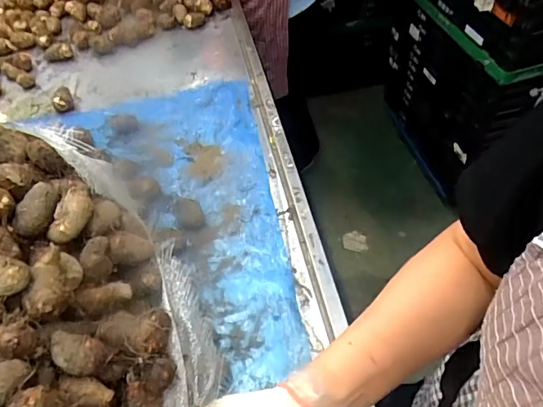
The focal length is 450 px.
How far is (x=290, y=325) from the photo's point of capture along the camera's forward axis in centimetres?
58.4

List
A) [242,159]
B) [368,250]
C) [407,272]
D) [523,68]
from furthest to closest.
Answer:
[368,250] > [523,68] > [242,159] > [407,272]

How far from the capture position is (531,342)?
0.834 feet

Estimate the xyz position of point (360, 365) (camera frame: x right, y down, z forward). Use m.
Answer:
(0.069, 0.126, 0.350)

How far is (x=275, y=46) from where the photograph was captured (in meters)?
1.133

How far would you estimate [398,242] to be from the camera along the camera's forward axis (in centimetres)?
164.2

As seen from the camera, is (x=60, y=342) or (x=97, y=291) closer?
(x=60, y=342)

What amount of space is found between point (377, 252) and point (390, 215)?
0.180 m

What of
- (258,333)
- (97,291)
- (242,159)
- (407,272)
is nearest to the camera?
(407,272)

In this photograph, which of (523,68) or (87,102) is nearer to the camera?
(87,102)

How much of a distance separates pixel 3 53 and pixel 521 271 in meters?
1.104

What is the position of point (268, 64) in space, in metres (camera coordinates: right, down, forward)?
(-0.007, -0.363, 1.186)

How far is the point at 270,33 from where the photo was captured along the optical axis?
1.102m

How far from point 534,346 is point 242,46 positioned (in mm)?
824

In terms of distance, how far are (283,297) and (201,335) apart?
13.8 cm

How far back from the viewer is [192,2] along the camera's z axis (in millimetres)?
1027

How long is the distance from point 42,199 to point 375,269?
50.01 inches

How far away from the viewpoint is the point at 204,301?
0.619 meters

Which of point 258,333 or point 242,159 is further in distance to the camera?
point 242,159

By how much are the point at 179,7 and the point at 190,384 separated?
0.826 metres

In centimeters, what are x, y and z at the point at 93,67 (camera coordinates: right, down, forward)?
(-38.6, -29.6, 98.4)

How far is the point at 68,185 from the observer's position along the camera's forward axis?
0.505 m

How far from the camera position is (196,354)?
498mm
